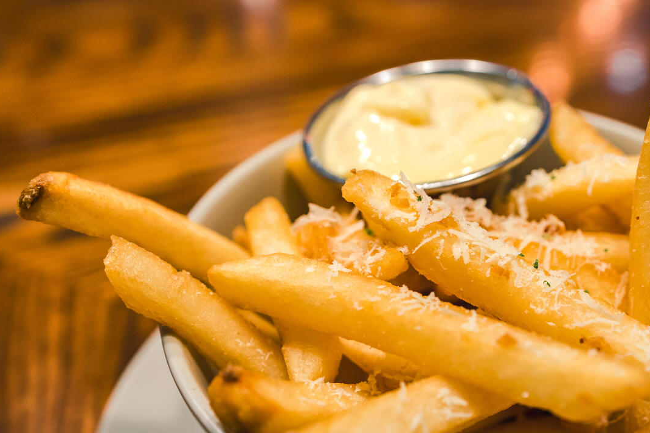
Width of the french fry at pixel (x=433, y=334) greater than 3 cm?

nope

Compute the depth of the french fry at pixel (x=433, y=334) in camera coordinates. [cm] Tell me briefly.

14.0 cm or so.

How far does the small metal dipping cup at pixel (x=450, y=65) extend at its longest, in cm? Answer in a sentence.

That's around 6.8 cm.

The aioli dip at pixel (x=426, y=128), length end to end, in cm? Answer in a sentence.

It's 5.7 cm long.

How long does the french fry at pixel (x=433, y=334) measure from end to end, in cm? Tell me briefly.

around 7.6 cm

